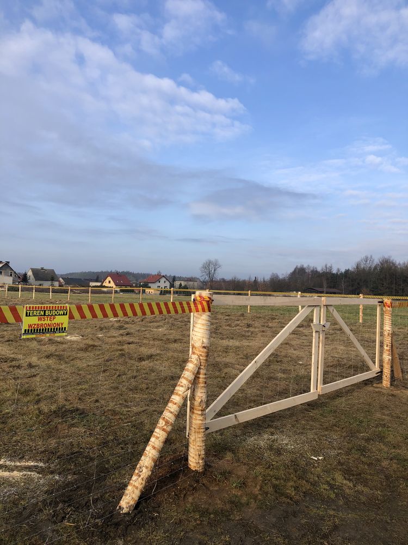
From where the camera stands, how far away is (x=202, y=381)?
323 centimetres

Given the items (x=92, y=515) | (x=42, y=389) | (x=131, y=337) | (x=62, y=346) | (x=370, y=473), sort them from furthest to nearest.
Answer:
(x=131, y=337), (x=62, y=346), (x=42, y=389), (x=370, y=473), (x=92, y=515)

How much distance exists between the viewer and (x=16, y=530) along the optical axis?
2451 mm

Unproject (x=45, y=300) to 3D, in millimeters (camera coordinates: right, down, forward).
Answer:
(-11936, 2068, 25156)

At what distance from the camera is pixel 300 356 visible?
888 cm

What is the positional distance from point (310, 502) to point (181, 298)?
87.2 ft

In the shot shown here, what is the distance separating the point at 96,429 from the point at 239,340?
718 centimetres

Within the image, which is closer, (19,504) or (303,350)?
(19,504)

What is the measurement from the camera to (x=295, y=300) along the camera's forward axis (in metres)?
4.75

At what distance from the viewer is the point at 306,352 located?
9.47 metres

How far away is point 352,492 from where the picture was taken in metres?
3.08

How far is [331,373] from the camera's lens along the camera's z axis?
755cm

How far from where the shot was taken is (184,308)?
3.51m

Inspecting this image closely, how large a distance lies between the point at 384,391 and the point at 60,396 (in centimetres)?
563

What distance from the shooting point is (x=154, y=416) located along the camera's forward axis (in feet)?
15.1

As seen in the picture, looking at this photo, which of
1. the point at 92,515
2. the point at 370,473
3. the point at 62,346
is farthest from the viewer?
the point at 62,346

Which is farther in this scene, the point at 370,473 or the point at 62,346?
the point at 62,346

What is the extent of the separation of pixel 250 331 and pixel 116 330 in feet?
16.5

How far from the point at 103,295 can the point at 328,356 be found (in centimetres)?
2817

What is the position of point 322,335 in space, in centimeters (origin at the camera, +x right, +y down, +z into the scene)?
(192, 102, 539)

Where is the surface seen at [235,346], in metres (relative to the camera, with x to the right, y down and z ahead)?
(0.94, 2.17, 9.86)

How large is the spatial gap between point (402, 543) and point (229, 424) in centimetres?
187

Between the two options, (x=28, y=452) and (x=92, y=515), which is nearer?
(x=92, y=515)
